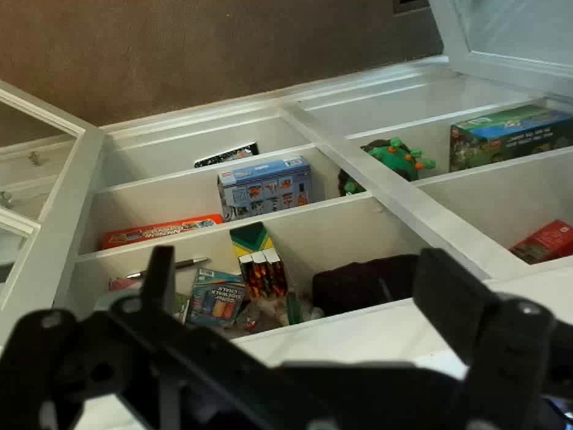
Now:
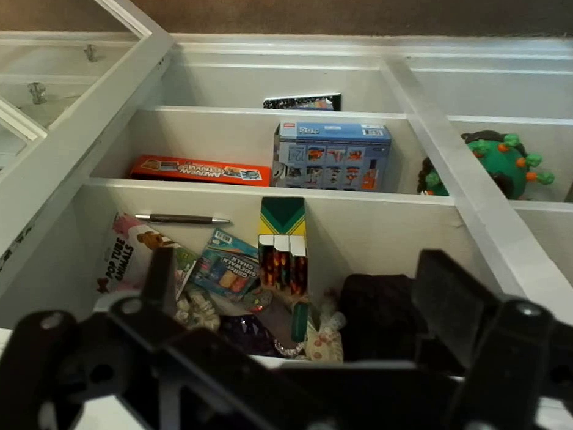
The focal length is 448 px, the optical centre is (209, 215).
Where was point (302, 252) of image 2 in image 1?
[277, 258]
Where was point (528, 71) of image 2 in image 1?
[389, 91]
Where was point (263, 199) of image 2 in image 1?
[230, 231]
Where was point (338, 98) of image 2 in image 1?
[254, 146]
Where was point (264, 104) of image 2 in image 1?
[196, 166]
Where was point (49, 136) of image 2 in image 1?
[42, 226]
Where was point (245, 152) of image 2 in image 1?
[195, 207]
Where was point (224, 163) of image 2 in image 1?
[180, 220]
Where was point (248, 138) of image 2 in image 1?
[194, 194]
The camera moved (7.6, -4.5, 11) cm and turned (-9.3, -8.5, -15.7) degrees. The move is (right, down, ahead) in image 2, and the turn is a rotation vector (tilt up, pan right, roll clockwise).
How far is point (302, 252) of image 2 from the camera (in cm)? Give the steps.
Same point in image 1: (277, 258)
Lens distortion: small
Corrected for the turn = (277, 258) rotated by (9.3, 8.5, 15.7) degrees = (341, 213)
Disparity in x = 341 − 302 = 39 px
Pixels from centre = 341 − 209 = 132 px
Depth = (focal length × move right − pixels from centre × move ahead) ÷ disparity = (448 × 7.6 − 132 × 11) ÷ 39 = (3404.8 − 1452) ÷ 39 = 1952.8 ÷ 39 = 50.1 cm
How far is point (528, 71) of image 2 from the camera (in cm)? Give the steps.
Same point in image 1: (389, 91)
Lens distortion: small
Corrected for the turn = (389, 91) rotated by (9.3, 8.5, 15.7) degrees = (526, 67)
Disparity in y = 67 − 71 = -4 px, too small to triangulate
Estimated depth ≈ 98.2 cm
